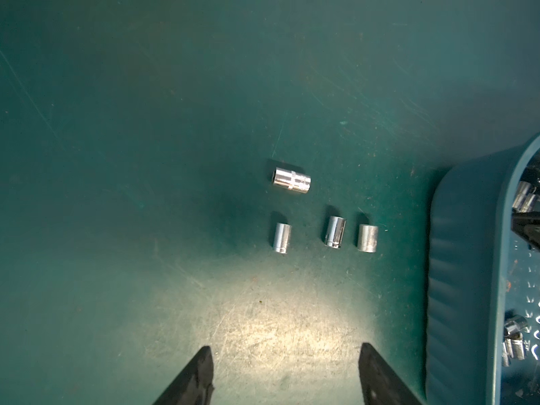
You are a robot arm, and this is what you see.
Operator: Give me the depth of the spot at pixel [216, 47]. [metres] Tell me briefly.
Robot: Approximately 0.147 m.
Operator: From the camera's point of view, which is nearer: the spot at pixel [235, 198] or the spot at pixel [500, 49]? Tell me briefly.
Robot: It's the spot at pixel [235, 198].
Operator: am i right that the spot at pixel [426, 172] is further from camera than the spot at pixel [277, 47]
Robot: Yep
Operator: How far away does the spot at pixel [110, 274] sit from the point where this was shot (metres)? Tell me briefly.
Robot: The camera is 0.144 m from the spot at pixel [110, 274].
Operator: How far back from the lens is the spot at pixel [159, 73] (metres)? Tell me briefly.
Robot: 0.143 m from the camera.
